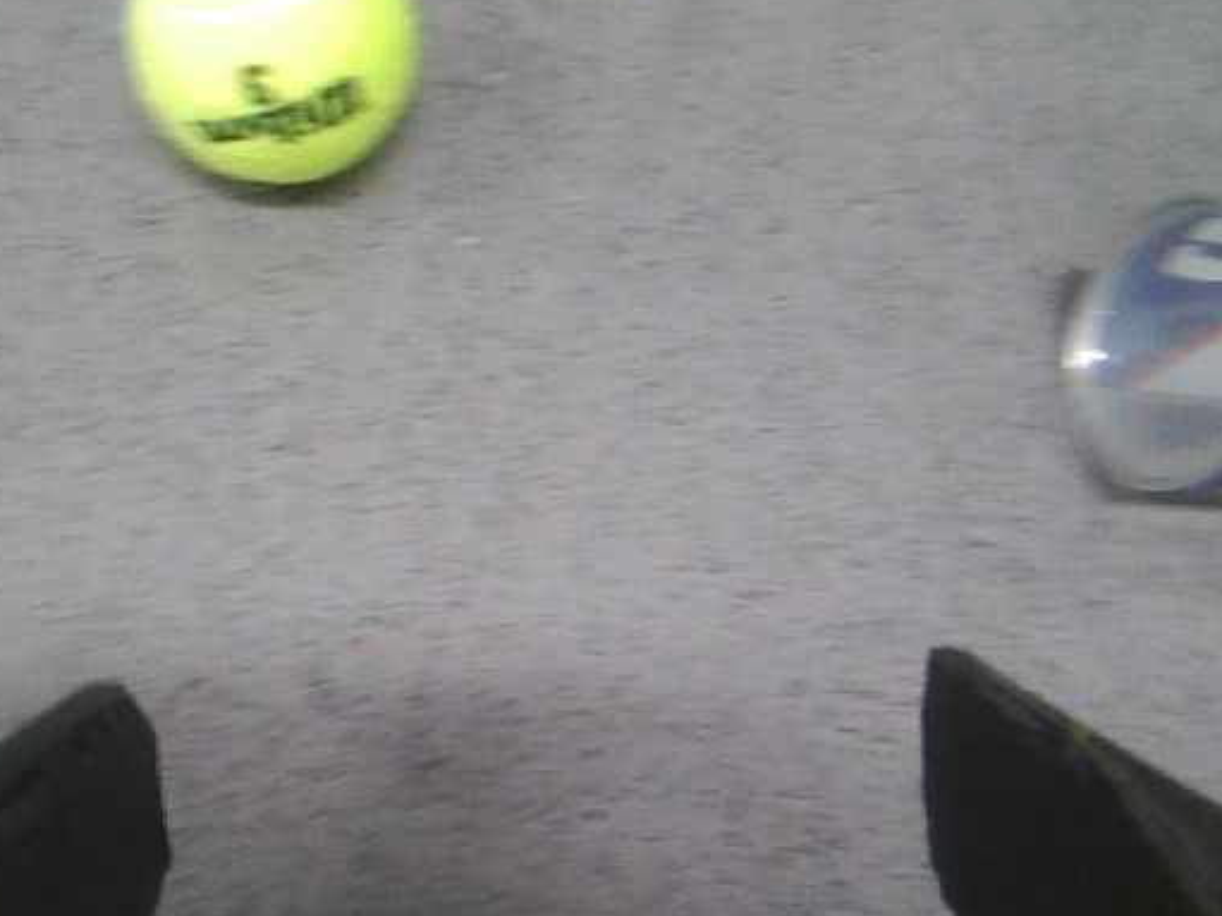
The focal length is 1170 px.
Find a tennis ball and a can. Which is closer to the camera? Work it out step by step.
Tennis ball: pixel (276, 72), depth ≈ 27.1 cm
Can: pixel (1184, 338), depth ≈ 30.6 cm
Depths: 27.1 < 30.6
Closer to the camera: tennis ball
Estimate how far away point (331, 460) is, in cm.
28.7
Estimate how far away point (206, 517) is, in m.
0.275
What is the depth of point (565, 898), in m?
0.254
